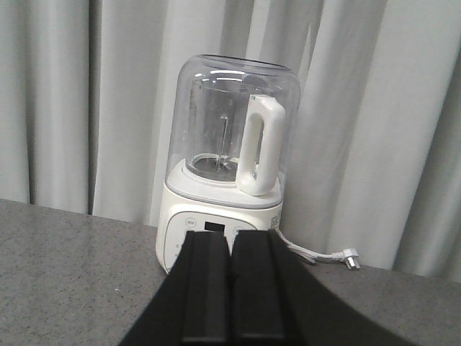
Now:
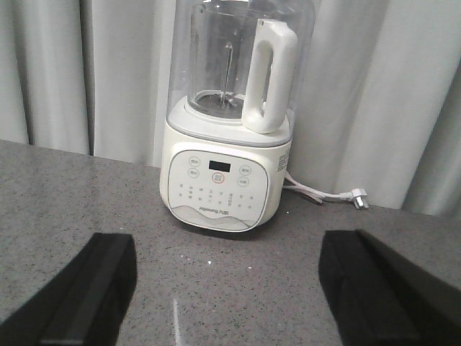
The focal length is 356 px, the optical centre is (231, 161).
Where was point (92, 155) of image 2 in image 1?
[91, 214]
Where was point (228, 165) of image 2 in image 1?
[223, 226]
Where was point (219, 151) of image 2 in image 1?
[214, 212]
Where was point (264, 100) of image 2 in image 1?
[257, 163]
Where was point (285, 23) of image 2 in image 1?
[274, 98]
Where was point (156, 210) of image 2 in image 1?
[151, 270]
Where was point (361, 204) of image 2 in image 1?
[352, 264]
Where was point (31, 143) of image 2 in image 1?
[32, 202]
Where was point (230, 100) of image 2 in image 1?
[224, 164]
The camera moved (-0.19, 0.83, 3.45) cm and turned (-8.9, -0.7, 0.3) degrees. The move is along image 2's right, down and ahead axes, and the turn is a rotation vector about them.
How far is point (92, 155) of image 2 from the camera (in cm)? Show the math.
Same point in image 1: (91, 214)
Lens distortion: small
Without the rotation = (91, 214) rotated by (8.9, 0.7, -0.3) degrees = (98, 159)
Disparity in x = 98 − 92 = 6 px, too small to triangulate
Depth ≈ 75.6 cm
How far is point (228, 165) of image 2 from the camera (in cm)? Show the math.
Same point in image 1: (223, 226)
Lens distortion: small
Without the rotation = (223, 226) rotated by (8.9, 0.7, -0.3) degrees = (228, 170)
Disparity in y = 170 − 165 = 5 px, too small to triangulate
Depth ≈ 50.2 cm
